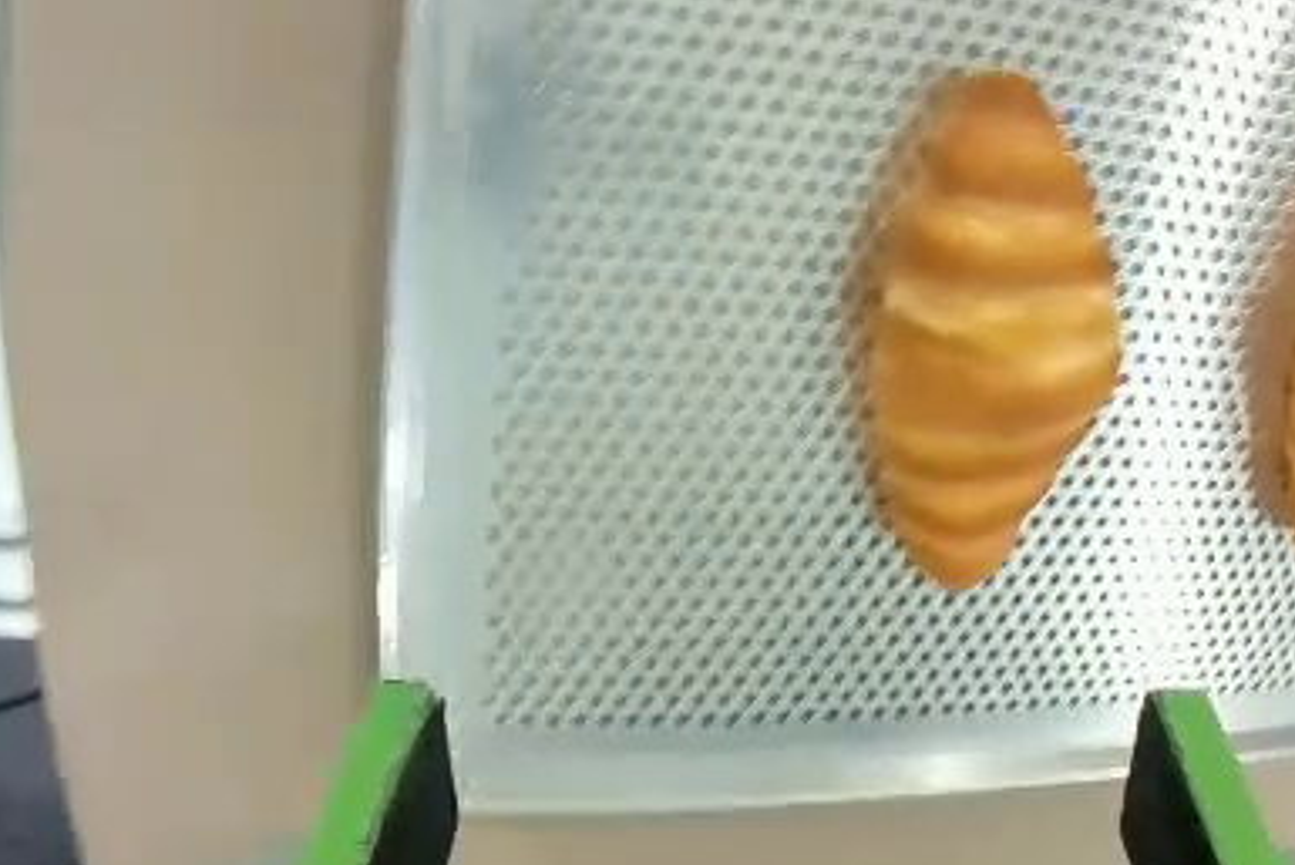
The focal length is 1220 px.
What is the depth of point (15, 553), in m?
0.443
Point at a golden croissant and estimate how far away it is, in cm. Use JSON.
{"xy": [993, 287], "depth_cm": 30.2}
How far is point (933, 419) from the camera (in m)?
0.316
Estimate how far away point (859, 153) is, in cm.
32.5
